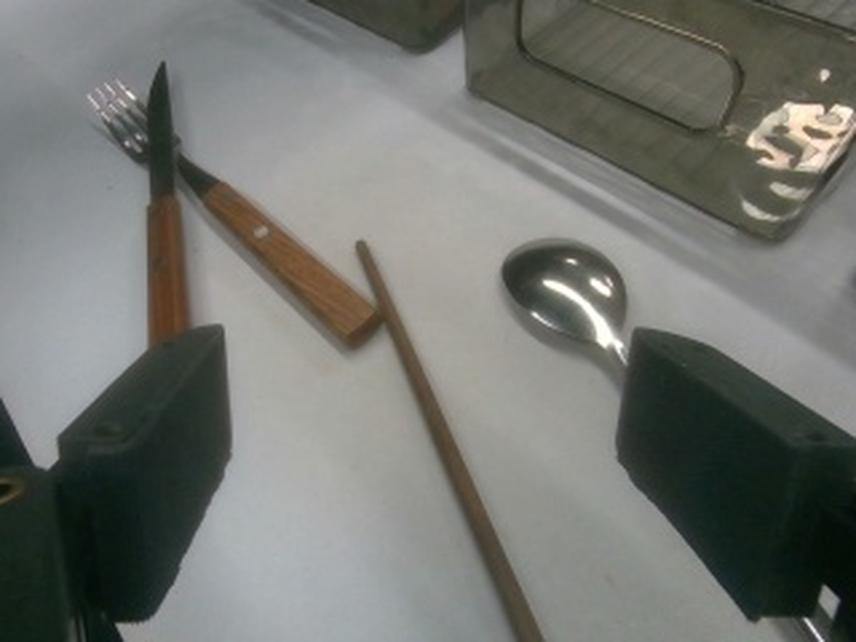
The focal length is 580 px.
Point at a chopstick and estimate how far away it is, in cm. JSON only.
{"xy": [520, 613], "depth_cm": 15.2}
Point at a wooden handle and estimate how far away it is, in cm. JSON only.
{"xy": [335, 300], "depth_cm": 20.5}
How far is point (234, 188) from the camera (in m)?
0.259
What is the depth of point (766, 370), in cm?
17.9
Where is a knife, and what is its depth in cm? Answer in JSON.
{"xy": [169, 314], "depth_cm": 20.9}
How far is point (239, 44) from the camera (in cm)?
32.2
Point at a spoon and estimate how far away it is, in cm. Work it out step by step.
Location: (563, 279)
Edges: (507, 256), (624, 316)
Apparent span = √((624 - 507)² + (316 - 256)²) = 131 px
Real span ≈ 4.5 cm
Distance = focal length × real span / apparent span = 580 × 4.5 / 131 = 19.9 cm
